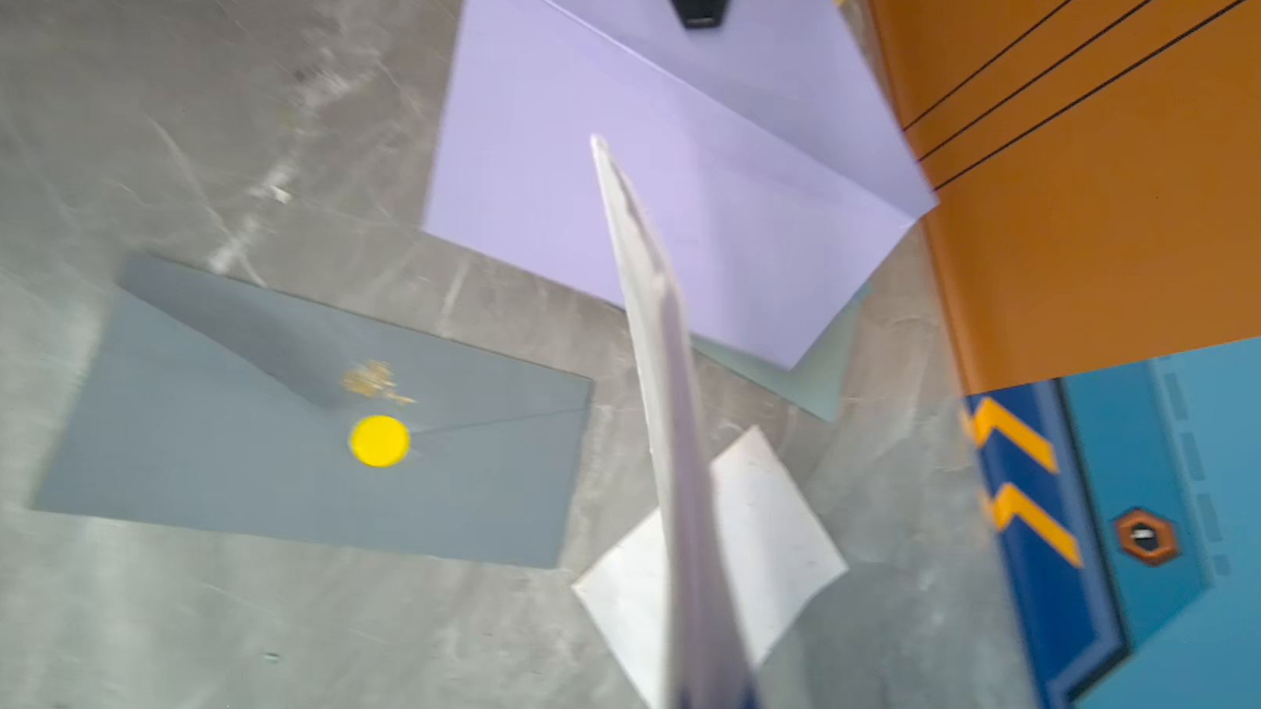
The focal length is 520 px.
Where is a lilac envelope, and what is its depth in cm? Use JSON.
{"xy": [742, 115], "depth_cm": 19.3}
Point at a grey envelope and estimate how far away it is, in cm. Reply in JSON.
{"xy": [218, 414], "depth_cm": 24.9}
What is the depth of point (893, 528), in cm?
45.2
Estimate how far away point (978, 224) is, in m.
0.515
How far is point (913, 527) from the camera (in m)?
0.464
